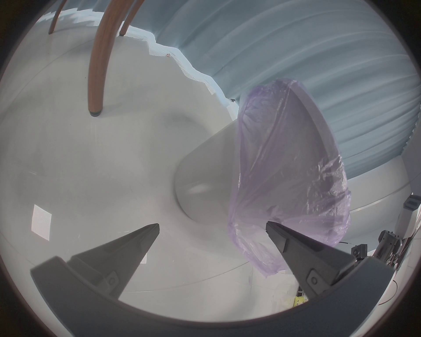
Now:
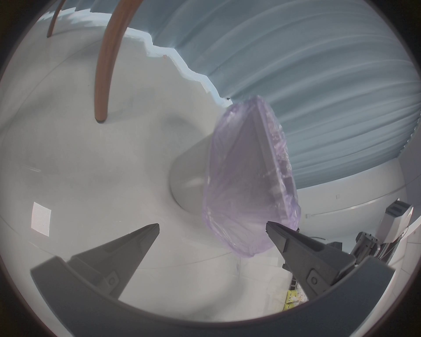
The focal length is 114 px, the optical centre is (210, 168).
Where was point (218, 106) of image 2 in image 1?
[224, 107]
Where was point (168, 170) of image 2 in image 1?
[173, 173]
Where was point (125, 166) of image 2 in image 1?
[121, 167]
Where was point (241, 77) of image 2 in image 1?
[247, 76]
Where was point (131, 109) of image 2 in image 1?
[131, 103]
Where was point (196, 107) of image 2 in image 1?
[202, 106]
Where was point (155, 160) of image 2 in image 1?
[158, 161]
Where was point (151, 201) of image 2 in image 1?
[152, 210]
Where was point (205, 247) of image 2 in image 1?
[216, 261]
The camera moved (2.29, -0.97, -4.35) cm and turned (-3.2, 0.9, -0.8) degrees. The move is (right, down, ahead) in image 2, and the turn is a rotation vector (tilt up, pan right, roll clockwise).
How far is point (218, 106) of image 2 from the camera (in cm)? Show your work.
In image 1: (224, 107)
Lens distortion: too large to triangulate
Estimated depth ≈ 57.3 cm
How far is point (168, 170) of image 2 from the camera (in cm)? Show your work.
In image 1: (173, 173)
Lens distortion: small
Without the rotation = (173, 173) rotated by (3.2, -0.9, 0.8) degrees = (171, 166)
Parallax in y = 166 − 170 = -4 px, too small to triangulate
Estimated depth ≈ 27.9 cm
